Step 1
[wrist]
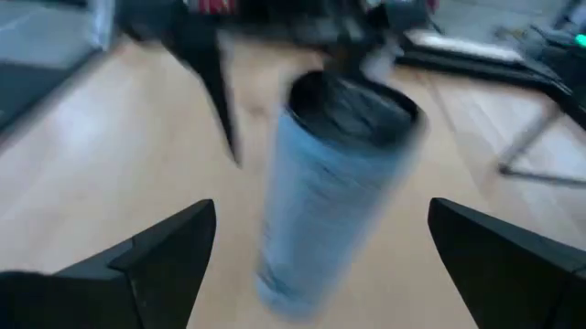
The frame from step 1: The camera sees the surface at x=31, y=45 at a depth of 0.384 metres.
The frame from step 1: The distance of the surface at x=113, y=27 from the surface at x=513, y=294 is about 0.522 metres.
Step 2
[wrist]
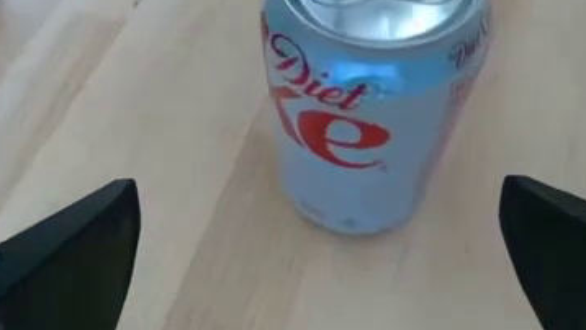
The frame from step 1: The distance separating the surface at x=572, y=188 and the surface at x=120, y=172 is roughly 0.489 metres.
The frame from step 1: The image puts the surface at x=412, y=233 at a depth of 0.265 metres.
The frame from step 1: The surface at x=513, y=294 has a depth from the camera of 0.071 metres.
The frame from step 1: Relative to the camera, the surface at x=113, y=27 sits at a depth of 0.423 metres.
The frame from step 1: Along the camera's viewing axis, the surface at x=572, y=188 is 0.344 metres out.
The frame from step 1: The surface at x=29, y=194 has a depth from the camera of 0.235 metres.
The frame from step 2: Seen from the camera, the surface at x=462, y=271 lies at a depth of 0.221 metres.
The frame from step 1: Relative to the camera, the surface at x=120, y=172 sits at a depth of 0.264 metres.
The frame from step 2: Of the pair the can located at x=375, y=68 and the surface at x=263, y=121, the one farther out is the surface at x=263, y=121.
